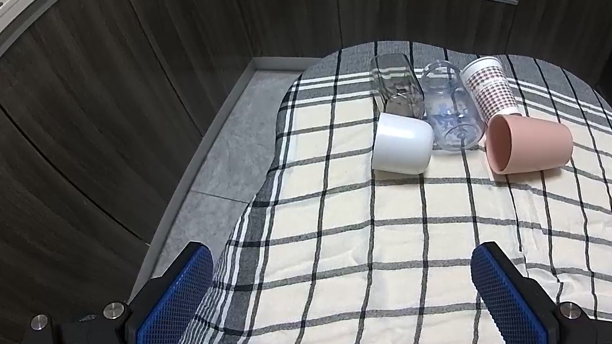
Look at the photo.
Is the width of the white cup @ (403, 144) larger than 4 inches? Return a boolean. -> false
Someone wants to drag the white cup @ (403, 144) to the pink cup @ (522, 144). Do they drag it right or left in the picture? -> right
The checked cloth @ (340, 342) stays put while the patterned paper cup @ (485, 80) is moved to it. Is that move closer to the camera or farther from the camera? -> closer
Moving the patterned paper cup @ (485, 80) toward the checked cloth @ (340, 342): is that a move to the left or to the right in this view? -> left
